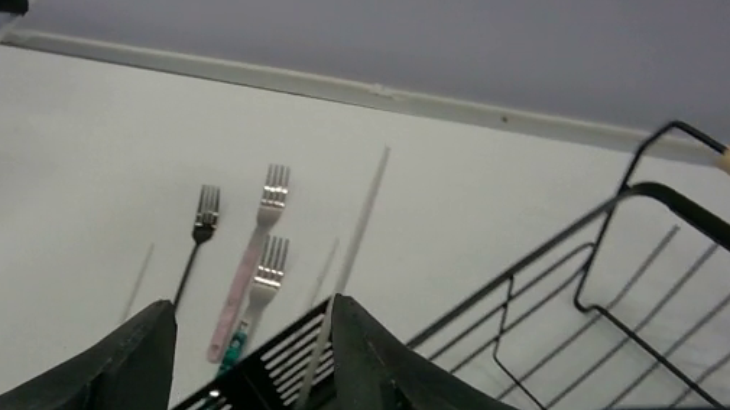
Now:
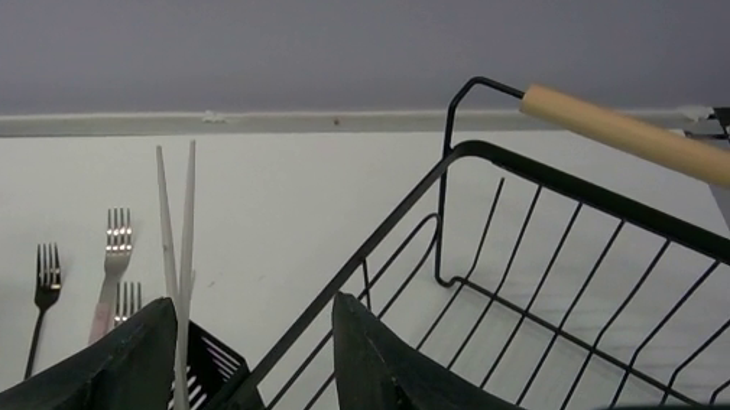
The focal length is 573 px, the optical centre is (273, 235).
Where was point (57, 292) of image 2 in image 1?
[212, 231]
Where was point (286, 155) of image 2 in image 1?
[448, 145]
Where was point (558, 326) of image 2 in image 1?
[695, 381]
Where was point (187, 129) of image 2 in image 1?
[355, 99]
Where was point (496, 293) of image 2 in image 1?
[635, 332]
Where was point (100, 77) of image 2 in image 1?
[283, 36]
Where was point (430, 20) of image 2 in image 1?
[636, 35]
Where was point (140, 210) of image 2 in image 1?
[298, 171]
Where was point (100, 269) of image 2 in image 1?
[253, 219]
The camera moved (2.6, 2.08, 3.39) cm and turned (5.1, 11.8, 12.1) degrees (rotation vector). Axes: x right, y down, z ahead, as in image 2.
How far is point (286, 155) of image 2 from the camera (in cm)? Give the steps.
In image 1: (448, 145)
Lens distortion: small
Without the rotation = (448, 145) rotated by (-5.1, -11.8, -12.1) degrees = (308, 178)
Parallax in y = 178 - 155 = 23 px
Pixels from centre = 178 - 235 = -57 px
Depth = (focal length × move down - pixels from centre × move ahead) / parallax = (573 × 2.08 - (-57) × 3.39) / 23 = (1191.84 - (-193.23)) / 23 = 1385.07 / 23 = 60.2 cm
